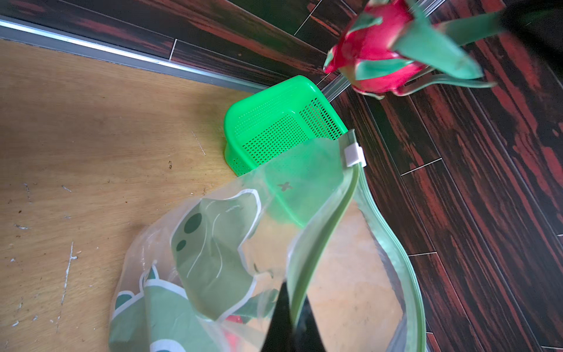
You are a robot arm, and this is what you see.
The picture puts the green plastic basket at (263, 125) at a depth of 48.9 centimetres.
